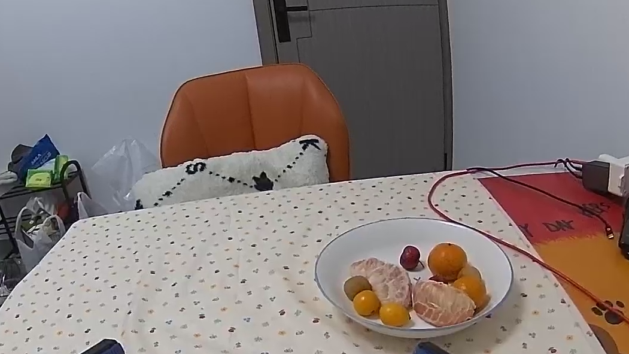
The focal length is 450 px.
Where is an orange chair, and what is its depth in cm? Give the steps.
Pixel: (257, 121)
Endpoints: (168, 109), (347, 125)
Size in the image = √((347 − 168)² + (125 − 109)²) = 180 px
True size ≈ 45.7 cm
Depth = focal length × true size ÷ size in the image = 450 × 45.7 ÷ 180 = 114.2 cm
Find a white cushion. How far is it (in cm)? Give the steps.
Pixel: (236, 178)
Endpoints: (133, 184), (327, 158)
Size in the image = √((327 − 133)² + (184 − 158)²) = 196 px
True size ≈ 47.6 cm
Depth = focal length × true size ÷ size in the image = 450 × 47.6 ÷ 196 = 109.3 cm
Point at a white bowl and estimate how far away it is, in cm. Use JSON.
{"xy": [502, 271], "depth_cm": 41.2}
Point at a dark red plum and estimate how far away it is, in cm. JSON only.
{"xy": [410, 257], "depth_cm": 48.0}
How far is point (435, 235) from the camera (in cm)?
50.4
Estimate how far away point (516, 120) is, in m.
1.36
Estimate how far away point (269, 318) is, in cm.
46.0
